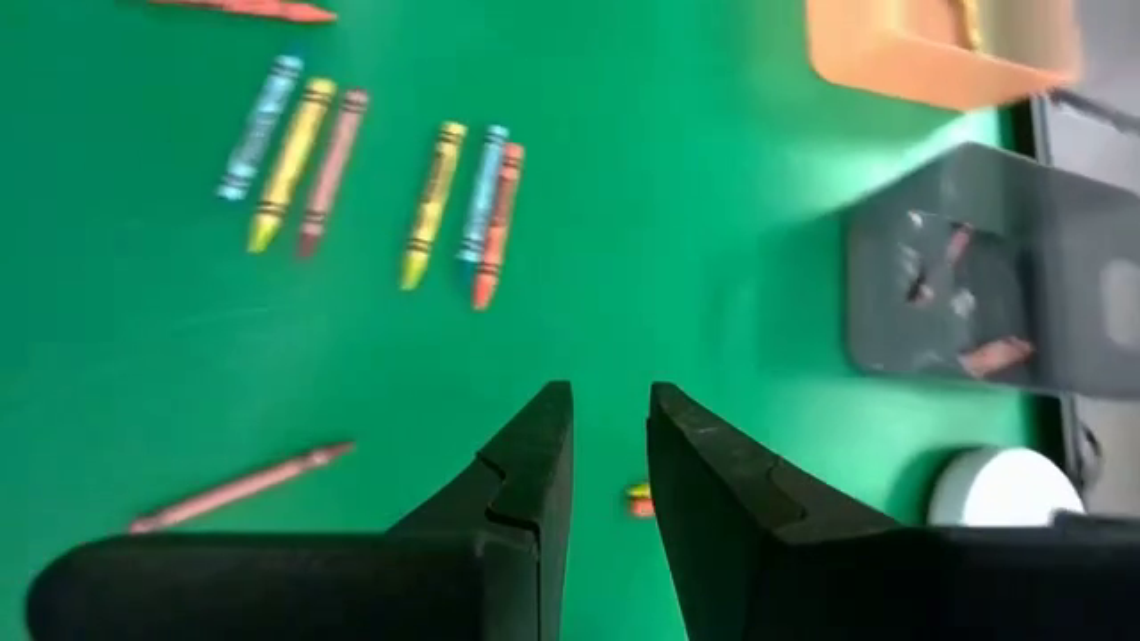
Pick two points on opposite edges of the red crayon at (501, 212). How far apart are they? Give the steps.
Real size ≈ 9.2 cm
Endpoints: (480, 309), (517, 144)
Size in pixels = √((517 − 480)² + (309 − 144)²) = 169 px
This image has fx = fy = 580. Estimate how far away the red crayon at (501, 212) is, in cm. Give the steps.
Distance from the camera = focal length × real size ÷ size in pixels = 580 × 9.2 ÷ 169 = 31.6 cm
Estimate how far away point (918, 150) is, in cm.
42.9
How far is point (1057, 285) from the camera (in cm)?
42.9
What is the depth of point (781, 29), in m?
0.399
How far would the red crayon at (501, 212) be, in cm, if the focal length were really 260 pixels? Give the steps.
Distance from the camera = focal length × real size ÷ size in pixels = 260 × 9.2 ÷ 169 = 14.2 cm
